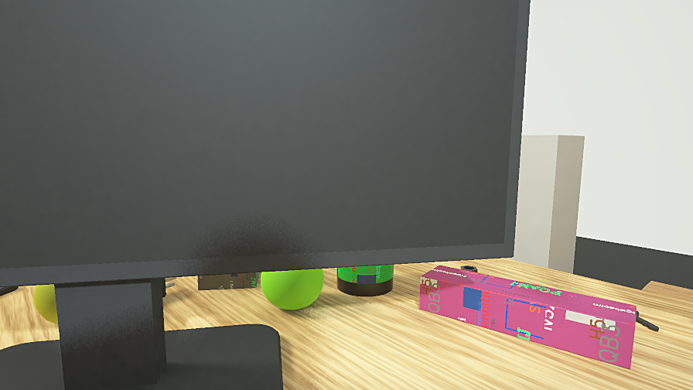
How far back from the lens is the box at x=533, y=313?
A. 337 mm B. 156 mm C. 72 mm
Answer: A.
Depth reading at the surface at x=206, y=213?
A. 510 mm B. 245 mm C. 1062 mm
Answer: B.
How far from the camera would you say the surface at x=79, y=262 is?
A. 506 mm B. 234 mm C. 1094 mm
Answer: B.
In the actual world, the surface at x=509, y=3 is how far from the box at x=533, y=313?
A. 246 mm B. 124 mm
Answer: A.
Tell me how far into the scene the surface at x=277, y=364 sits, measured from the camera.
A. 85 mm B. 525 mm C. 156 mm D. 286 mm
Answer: D.
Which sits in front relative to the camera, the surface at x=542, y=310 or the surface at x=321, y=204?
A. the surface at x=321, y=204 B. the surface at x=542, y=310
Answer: A.
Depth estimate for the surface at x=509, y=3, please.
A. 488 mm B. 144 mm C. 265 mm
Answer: C.
